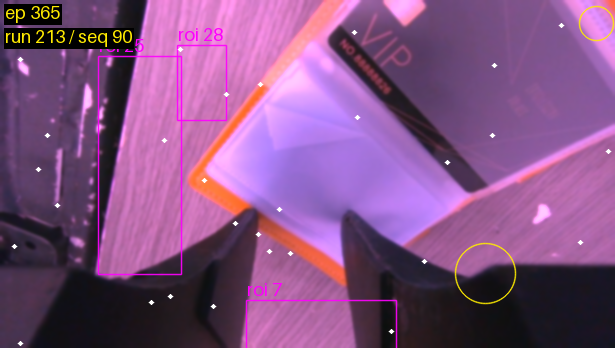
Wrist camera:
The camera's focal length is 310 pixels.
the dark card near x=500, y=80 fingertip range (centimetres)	9.8
